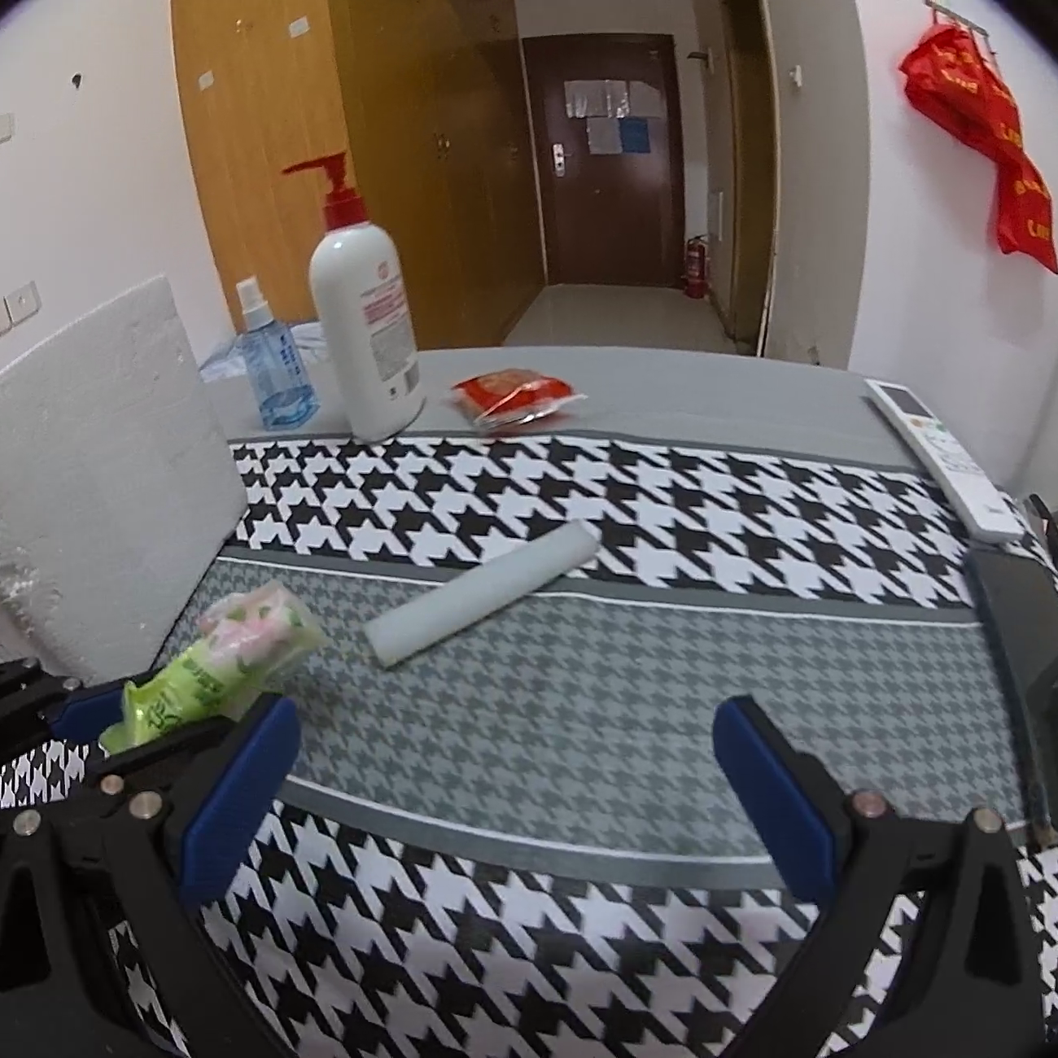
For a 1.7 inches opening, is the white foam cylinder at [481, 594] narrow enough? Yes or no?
yes
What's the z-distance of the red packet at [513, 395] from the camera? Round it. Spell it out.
twelve inches
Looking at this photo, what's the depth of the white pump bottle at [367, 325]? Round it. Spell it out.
eleven inches
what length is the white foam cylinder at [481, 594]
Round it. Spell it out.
four inches
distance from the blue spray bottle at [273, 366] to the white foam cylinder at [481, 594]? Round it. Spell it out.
eleven inches
